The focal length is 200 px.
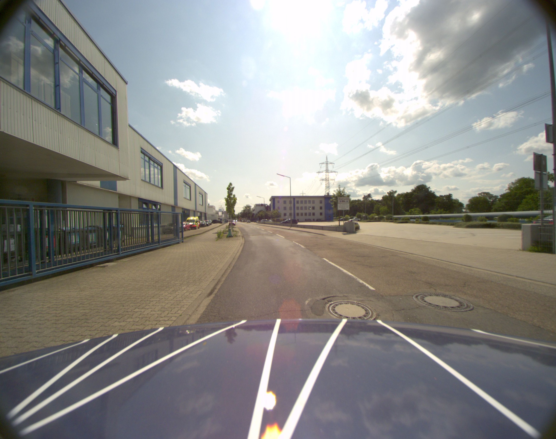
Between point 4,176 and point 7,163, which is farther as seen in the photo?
point 4,176

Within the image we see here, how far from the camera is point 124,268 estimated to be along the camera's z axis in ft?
22.6

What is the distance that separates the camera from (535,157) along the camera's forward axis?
6.50 metres

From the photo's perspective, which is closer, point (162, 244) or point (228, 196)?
point (162, 244)

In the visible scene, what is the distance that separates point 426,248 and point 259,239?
10731 millimetres

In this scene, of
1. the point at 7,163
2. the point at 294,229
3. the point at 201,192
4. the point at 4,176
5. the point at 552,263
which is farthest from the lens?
the point at 201,192

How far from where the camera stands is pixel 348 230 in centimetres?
1765

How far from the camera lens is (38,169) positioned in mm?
9556

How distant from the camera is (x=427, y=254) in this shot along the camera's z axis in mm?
7737

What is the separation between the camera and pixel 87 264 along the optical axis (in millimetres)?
6317

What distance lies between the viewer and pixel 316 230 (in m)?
21.3

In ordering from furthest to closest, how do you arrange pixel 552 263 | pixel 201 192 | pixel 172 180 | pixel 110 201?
1. pixel 201 192
2. pixel 172 180
3. pixel 110 201
4. pixel 552 263

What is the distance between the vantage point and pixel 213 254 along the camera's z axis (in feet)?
32.1

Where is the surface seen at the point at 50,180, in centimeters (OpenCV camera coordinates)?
(-1276, -232, 1088)

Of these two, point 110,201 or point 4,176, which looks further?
point 110,201

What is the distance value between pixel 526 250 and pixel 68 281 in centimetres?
1457

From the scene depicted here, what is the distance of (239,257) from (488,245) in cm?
1127

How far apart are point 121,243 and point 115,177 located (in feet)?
19.6

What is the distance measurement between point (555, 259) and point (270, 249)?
10.1 meters

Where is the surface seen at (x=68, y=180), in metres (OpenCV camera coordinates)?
(-12.06, -2.34, 11.18)

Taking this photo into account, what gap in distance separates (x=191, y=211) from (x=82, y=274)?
3961 centimetres

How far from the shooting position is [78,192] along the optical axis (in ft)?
41.3

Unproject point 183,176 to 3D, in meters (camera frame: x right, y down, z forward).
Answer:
(-17.72, -8.37, 36.40)
